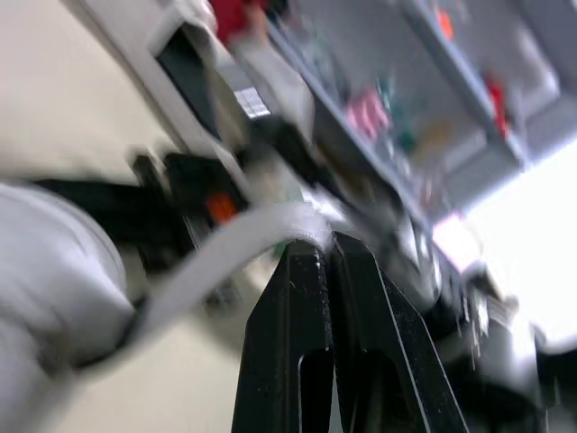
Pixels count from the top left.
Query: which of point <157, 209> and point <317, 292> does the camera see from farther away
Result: Point <157, 209>, by depth.
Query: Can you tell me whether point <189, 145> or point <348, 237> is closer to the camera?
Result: Pretty sure it's point <348, 237>.
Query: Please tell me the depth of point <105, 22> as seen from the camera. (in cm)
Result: About 31.2 cm.
